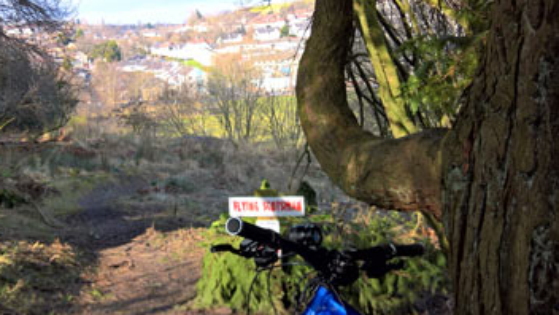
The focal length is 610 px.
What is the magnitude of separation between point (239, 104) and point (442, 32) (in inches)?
617

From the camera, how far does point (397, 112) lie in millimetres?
4916

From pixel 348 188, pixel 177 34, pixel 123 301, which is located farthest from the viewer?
pixel 177 34

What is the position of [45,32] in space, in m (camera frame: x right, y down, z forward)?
(-4.02, -2.14, 10.32)

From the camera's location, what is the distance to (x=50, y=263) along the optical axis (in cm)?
677

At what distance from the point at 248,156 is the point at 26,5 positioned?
10.1m

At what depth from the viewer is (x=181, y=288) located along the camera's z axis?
246 inches

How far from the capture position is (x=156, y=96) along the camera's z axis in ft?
78.5

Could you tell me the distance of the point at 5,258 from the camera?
20.5ft

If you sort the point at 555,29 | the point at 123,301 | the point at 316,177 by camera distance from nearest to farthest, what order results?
the point at 555,29 < the point at 123,301 < the point at 316,177

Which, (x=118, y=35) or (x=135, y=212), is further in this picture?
(x=118, y=35)

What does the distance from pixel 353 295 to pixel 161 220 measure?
5929mm

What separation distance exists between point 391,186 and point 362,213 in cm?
415

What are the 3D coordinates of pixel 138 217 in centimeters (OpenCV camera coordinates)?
(-252, 107, 1078)

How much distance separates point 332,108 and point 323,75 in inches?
7.9

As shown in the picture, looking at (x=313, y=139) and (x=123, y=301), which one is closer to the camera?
(x=313, y=139)

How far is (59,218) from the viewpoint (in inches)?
415

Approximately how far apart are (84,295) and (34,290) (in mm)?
505

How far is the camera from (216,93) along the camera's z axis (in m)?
21.0

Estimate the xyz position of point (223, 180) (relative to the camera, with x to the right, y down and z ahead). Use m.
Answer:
(-1.53, 0.62, 16.37)

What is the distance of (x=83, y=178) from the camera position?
1536 centimetres

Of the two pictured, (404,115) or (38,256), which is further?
(38,256)

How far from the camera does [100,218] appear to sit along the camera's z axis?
10775mm
